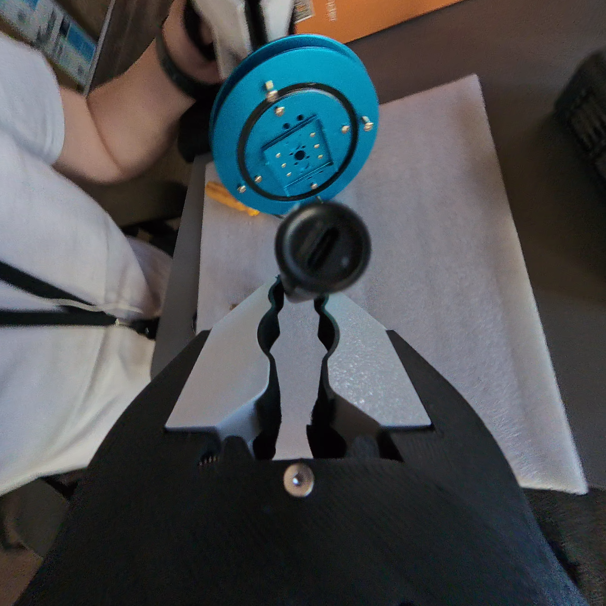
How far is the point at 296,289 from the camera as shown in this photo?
8.1cm

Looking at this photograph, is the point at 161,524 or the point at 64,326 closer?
the point at 161,524

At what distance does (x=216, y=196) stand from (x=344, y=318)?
0.757 ft

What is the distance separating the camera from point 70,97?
314mm

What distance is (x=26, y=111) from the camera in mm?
265

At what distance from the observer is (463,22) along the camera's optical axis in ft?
0.77

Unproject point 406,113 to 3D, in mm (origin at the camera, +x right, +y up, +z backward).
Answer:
(94, 174, -232)

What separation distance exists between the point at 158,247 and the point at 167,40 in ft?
0.99

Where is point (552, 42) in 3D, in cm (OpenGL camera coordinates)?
(20.1, 21.0, -20.5)

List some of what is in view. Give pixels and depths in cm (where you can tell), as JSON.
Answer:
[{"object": "screwdriver", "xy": [323, 246], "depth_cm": 7.2}, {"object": "square recessed plate", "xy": [298, 157], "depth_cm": 18.8}, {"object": "black rubber ring", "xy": [352, 144]}]

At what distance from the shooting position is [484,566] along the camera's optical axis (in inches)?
1.57

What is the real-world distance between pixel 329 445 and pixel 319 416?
0.02 metres

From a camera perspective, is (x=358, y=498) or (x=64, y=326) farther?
(x=64, y=326)

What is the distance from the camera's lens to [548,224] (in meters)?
0.18

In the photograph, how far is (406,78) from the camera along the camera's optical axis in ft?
0.79

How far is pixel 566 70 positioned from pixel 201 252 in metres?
0.35

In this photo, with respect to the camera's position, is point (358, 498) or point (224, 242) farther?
point (224, 242)

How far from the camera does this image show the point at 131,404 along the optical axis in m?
0.07
